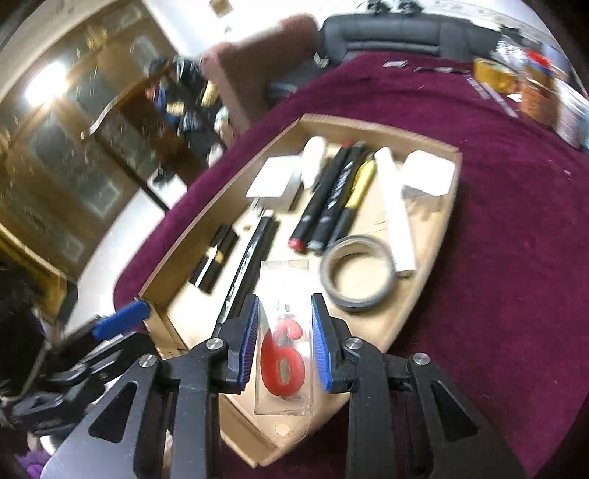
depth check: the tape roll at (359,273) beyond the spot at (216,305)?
no
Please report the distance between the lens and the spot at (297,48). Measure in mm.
Estimated at 1116 millimeters.
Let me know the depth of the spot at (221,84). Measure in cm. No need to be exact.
Around 102 centimeters.
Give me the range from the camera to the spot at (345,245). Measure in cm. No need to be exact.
About 17 centimeters.
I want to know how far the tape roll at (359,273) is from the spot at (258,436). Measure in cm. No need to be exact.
Just about 15 centimeters.
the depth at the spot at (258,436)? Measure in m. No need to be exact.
The camera is 0.12 meters from the spot at (258,436).
